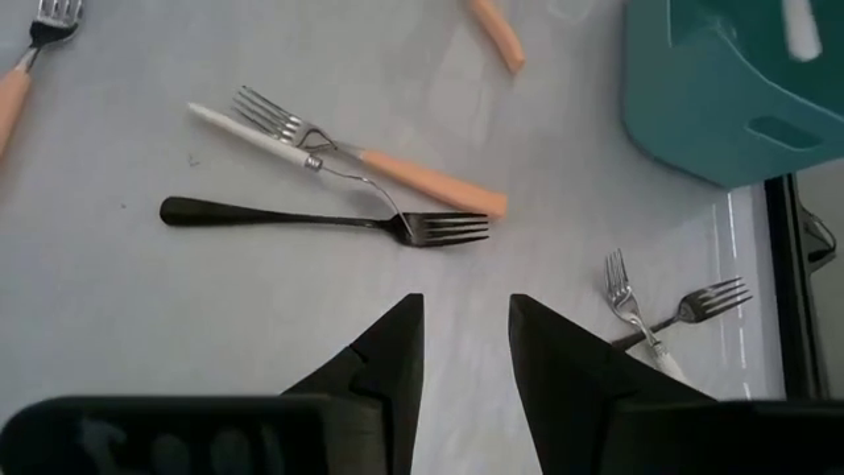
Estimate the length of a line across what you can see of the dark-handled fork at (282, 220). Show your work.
True size ≈ 21.2 cm
Edges: (159, 214), (485, 232)
Size in the image = sqrt((485 - 159)^2 + (232 - 214)^2) = 326 px
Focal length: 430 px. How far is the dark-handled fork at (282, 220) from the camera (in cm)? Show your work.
Distance from the camera = focal length * true size / size in the image = 430 * 21.2 / 326 = 28.0 cm
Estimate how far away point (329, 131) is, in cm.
31.0
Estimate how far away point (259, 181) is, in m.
0.282
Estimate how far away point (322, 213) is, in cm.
28.8
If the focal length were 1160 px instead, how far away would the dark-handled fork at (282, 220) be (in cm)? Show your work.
Distance from the camera = focal length * true size / size in the image = 1160 * 21.2 / 326 = 75.4 cm
